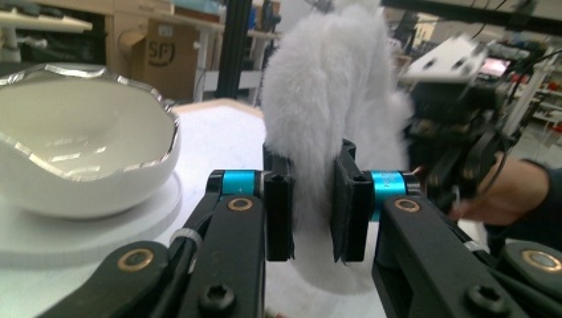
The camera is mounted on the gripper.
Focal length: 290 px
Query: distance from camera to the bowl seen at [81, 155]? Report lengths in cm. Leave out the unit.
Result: 28
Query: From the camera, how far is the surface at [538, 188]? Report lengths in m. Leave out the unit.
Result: 0.25
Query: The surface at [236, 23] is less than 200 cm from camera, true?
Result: yes
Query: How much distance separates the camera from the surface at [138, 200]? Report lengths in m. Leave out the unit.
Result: 0.23
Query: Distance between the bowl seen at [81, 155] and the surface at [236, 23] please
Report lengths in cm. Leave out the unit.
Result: 114
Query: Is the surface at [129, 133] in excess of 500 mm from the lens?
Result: no
